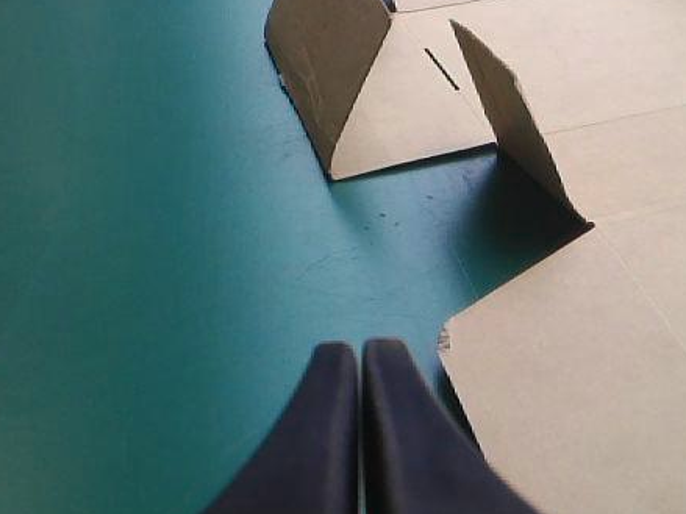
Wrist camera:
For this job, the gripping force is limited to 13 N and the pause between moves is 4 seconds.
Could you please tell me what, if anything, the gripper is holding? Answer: The gripper does not appear to be holding anything.
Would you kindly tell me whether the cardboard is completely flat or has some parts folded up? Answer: Some flaps folded up
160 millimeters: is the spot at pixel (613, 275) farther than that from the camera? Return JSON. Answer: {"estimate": true}
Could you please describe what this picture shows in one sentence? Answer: A wrist or gripper camera looks down at a partly unfolded piece of brown cardboard on a blue-green surface, with two dark gripper fingers at the bottom edge.
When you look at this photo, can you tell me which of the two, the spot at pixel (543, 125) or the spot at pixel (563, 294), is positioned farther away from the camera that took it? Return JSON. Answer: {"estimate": "spot at pixel (543, 125)"}
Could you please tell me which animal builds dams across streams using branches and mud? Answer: The beaver
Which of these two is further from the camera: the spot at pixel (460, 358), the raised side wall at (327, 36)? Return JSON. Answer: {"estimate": "raised side wall at (327, 36)"}
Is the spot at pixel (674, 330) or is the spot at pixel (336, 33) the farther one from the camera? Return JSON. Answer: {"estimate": "spot at pixel (336, 33)"}
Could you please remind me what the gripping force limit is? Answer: The gripping force is limited to 13 N.
